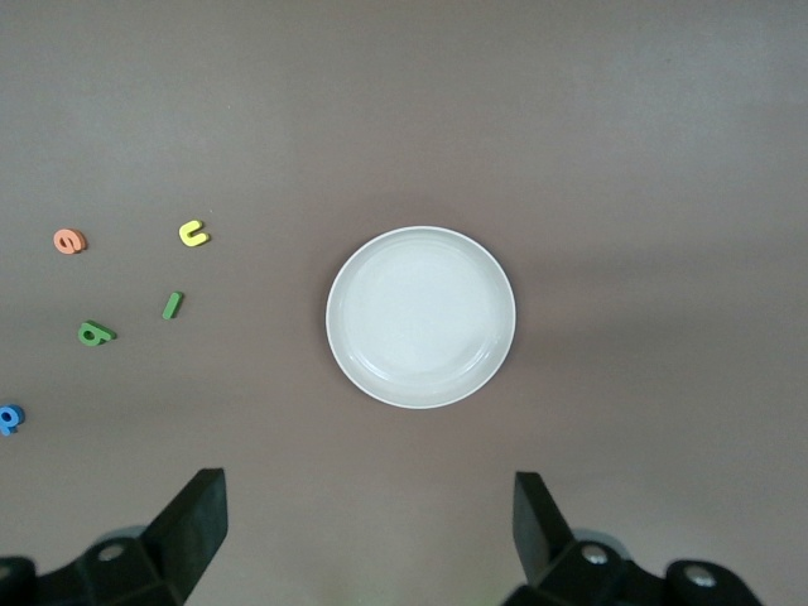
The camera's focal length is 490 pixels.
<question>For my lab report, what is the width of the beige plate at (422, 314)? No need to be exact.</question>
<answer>0.20 meters</answer>
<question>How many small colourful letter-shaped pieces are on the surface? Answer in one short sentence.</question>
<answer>There are five letter-shaped pieces.</answer>
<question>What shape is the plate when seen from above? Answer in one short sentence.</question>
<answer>The plate is round.</answer>
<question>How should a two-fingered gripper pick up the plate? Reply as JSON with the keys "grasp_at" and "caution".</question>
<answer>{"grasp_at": "the rim", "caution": "grip gently and keep it level, as it may be slippery or breakable"}</answer>
